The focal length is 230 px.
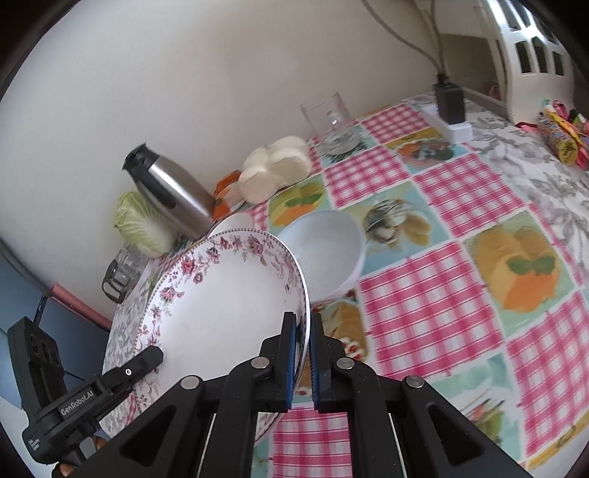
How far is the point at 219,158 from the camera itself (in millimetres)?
563

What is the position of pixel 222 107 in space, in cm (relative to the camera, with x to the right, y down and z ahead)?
(-19.3, -38.5, 45.6)

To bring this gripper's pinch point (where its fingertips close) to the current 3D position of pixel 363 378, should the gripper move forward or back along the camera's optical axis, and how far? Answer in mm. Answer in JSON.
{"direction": "back", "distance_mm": 62}

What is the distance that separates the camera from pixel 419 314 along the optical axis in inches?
7.54

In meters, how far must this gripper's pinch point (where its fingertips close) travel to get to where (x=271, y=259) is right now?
0.054

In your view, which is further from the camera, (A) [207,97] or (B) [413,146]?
(A) [207,97]

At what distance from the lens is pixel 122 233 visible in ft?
1.565

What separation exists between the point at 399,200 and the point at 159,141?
62.6 centimetres

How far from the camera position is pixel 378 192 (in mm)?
301

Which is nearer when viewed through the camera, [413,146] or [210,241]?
[210,241]

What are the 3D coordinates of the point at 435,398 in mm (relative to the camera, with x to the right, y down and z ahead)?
(45, 46, 54)

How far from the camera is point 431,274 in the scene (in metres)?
0.205

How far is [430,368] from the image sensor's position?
0.159 m

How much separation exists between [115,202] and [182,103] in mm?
448

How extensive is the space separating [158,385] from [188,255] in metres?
0.127

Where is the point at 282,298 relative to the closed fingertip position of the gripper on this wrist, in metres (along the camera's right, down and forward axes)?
(-0.012, -0.010, 0.022)

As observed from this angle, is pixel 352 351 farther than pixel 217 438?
Yes

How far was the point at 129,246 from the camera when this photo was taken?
0.611 metres

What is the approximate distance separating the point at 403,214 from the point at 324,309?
0.503 ft

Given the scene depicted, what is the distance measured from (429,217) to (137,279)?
803mm

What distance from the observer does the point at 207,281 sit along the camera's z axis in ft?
0.654

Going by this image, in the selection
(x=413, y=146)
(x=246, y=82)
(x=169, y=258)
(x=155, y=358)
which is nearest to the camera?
(x=155, y=358)

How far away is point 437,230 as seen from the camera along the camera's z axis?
0.735ft

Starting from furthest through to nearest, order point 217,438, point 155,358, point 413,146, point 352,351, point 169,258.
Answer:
point 169,258, point 413,146, point 352,351, point 155,358, point 217,438

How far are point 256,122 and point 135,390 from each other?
0.596 m

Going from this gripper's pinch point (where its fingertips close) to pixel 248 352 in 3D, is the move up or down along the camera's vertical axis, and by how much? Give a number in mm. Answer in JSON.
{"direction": "down", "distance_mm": 28}

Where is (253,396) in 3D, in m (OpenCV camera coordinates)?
(-0.015, 0.045, 0.063)
